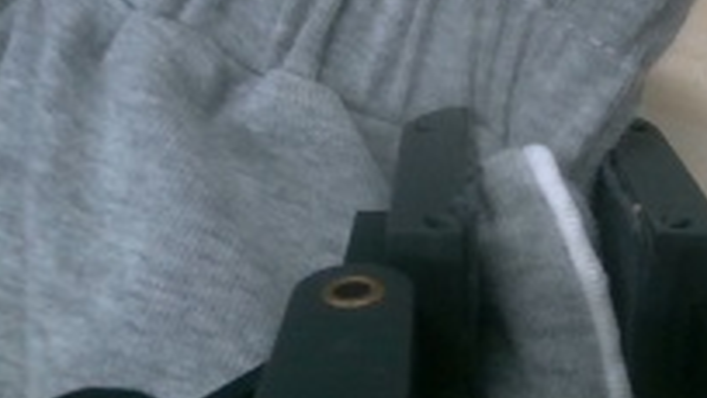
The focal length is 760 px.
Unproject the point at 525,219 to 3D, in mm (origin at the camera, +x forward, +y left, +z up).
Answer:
(82, -19, -2)

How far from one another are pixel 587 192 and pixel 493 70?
0.020 metres

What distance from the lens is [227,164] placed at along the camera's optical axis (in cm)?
10.9

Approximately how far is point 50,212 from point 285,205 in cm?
3.3

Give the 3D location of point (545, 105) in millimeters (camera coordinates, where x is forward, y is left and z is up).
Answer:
(92, -24, 12)

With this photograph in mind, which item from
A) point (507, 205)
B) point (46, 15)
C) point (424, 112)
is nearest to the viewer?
point (507, 205)

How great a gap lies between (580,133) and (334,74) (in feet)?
0.135

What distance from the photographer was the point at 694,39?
11.7 cm

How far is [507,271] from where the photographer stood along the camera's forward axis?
8.3 cm

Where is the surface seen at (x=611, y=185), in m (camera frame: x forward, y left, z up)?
(0.083, -0.029, 0.002)

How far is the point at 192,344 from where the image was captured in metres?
0.096

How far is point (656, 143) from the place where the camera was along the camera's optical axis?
86 millimetres

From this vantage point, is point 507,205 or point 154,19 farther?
point 154,19

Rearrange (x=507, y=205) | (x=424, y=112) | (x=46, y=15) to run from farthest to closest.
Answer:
(x=46, y=15) → (x=424, y=112) → (x=507, y=205)

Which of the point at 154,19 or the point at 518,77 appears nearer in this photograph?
the point at 518,77

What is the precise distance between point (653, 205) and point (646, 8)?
0.027 m

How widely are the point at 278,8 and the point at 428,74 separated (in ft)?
0.094

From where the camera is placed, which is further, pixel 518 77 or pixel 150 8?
pixel 150 8

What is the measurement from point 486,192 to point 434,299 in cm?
1.8

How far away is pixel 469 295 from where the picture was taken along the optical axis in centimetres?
7.6

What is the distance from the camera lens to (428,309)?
0.074m

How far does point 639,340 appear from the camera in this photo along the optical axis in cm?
7.4

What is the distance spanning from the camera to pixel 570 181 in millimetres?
89
